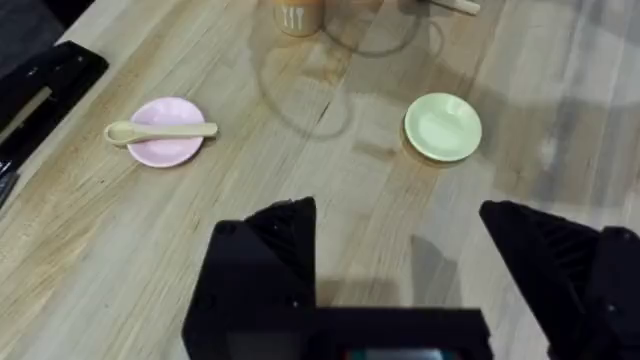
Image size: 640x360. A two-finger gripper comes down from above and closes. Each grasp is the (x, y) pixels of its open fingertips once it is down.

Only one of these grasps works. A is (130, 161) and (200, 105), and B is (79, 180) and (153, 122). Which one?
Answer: A

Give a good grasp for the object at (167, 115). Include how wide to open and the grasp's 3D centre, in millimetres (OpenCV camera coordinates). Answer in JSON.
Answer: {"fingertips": [[129, 159], [205, 110]], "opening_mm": 90, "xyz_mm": [-153, -51, 375]}

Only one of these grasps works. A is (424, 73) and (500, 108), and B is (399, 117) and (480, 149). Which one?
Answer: B

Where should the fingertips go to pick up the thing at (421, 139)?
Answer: [[403, 108], [477, 153]]

